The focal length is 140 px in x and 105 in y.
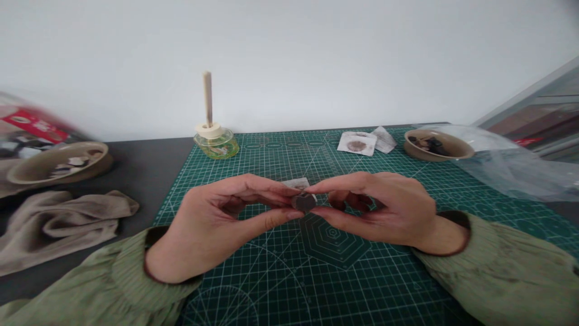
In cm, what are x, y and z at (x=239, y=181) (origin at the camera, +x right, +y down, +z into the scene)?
(-4.2, 2.1, 12.5)

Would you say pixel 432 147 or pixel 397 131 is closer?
pixel 432 147

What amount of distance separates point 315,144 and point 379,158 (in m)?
0.139

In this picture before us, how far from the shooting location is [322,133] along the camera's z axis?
36.4cm

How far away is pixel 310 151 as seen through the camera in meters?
0.312

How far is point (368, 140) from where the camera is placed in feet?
1.023

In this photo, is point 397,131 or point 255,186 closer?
point 255,186

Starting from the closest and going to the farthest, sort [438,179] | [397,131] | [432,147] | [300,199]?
[300,199]
[438,179]
[432,147]
[397,131]

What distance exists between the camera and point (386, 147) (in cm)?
30.8

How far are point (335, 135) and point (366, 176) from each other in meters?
0.278

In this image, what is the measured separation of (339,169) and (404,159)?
0.150 meters

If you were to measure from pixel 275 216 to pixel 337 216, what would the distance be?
0.178ft

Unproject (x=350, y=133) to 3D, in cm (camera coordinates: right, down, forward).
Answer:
(14.9, -9.4, 33.3)

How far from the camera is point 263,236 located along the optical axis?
188 mm

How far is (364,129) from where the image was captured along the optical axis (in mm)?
382

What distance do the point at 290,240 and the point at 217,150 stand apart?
22.7 centimetres

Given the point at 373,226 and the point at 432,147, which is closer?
the point at 373,226

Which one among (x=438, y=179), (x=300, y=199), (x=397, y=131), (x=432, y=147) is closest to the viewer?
(x=300, y=199)

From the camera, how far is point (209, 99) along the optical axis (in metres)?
0.191

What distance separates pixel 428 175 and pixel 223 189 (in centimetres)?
35.0

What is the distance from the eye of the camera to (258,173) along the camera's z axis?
0.267 meters

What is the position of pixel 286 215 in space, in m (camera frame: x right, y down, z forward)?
(0.000, 0.062, 0.126)

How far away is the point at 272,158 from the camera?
29.5 cm
